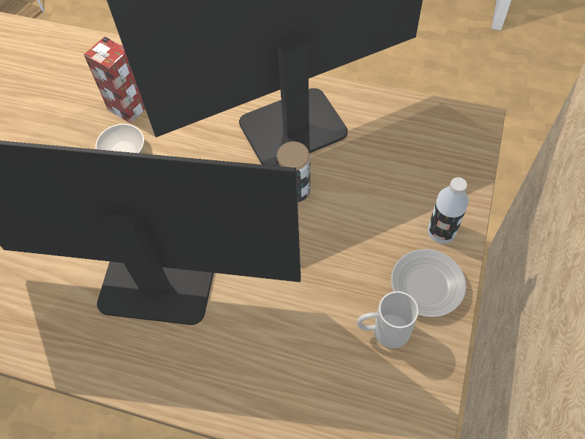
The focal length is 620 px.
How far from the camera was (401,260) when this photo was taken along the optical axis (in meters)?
1.262

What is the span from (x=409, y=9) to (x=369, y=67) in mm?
1159

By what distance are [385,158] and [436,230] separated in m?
0.234

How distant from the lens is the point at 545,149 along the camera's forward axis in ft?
4.933

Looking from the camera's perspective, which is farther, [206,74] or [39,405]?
[39,405]

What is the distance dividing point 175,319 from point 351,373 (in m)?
0.358

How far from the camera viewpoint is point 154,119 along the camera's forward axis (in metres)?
1.233

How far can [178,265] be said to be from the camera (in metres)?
1.187

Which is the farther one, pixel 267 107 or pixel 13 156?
pixel 267 107

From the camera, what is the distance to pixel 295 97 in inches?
52.50

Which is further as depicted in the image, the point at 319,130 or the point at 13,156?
the point at 319,130

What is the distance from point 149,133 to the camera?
147.3 cm

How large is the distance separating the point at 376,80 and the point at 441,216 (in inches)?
51.91

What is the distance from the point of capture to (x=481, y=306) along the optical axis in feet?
6.259

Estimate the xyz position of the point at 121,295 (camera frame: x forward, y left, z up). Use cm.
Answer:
(125.4, 34.4, -15.2)

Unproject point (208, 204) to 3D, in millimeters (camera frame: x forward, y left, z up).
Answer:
(971, 131, 23)

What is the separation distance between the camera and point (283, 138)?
4.726 feet

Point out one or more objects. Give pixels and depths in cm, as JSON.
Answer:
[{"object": "jar", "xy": [298, 160], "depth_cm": 125.2}, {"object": "bowl", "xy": [121, 139], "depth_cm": 145.8}, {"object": "bottle", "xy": [448, 211], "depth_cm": 119.6}, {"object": "monitor", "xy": [254, 60], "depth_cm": 122.6}]
